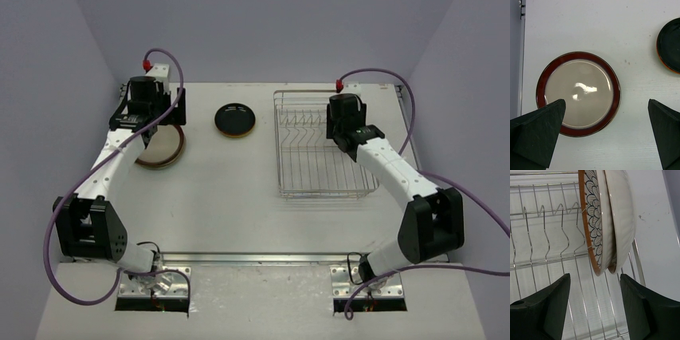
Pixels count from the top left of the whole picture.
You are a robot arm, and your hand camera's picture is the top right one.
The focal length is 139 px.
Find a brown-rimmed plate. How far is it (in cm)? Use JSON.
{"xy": [578, 92], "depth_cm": 35.5}
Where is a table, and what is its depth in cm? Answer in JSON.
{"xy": [638, 134], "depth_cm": 35.2}
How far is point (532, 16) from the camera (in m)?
0.410
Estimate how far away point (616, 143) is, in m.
0.354
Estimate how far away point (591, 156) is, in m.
0.355
